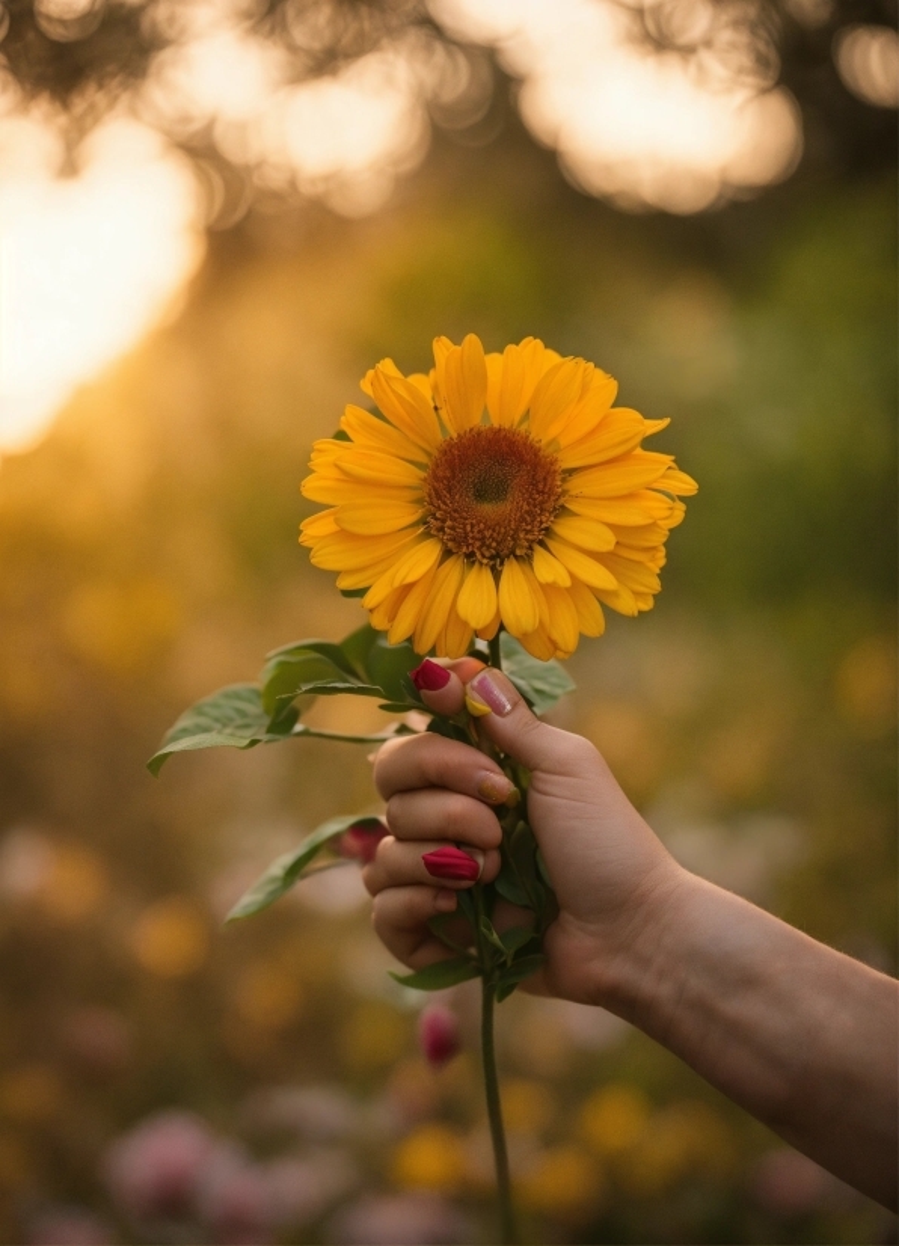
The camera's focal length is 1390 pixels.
Q1. Say how far point <474, 745> is from the sunflower at <493, 500>.
A1. roughly 4.0 in

Q2. Point <598, 926> — depth?
A2. roughly 23.4 in

Q3. Need depth of point <474, 374> from the camera.
A3. roughly 20.3 in

Q4. Measure how far point <598, 926> and point <563, 494> are from each other.
A4. roughly 7.6 in

Q5. Guess how far the sunflower is from the lens.
A5. roughly 20.5 in

Q6. What distance separates point <563, 494> from the camera?
A6. roughly 20.6 in

Q7. Depth reading at point <474, 745>?
A7. roughly 21.8 in

